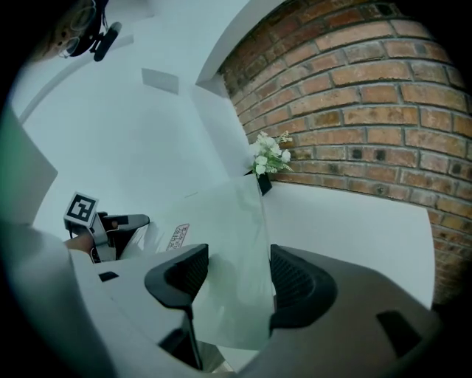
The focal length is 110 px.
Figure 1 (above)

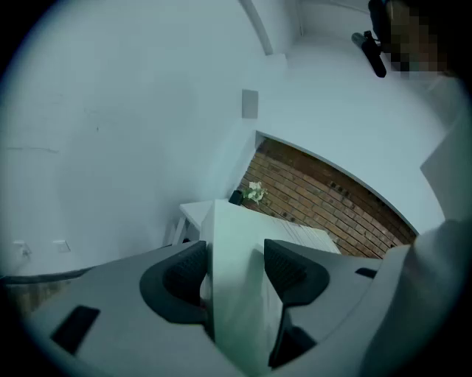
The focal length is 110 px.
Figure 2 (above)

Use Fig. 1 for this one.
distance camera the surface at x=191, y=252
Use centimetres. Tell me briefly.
I'd estimate 7.5 centimeters.

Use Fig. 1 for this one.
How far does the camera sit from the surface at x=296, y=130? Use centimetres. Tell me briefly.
I'd estimate 38.7 centimeters.

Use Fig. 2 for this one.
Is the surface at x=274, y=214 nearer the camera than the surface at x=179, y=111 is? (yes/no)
no

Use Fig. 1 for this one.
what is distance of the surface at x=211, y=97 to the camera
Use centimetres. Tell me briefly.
Maybe 50.0 centimeters.

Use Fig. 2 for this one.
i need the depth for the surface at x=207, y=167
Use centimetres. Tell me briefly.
Looks like 89.0 centimeters.

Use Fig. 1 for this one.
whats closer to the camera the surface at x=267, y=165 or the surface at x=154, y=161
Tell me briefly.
The surface at x=267, y=165 is nearer.

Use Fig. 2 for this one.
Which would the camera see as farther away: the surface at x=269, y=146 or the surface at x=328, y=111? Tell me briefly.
The surface at x=269, y=146, I'd say.

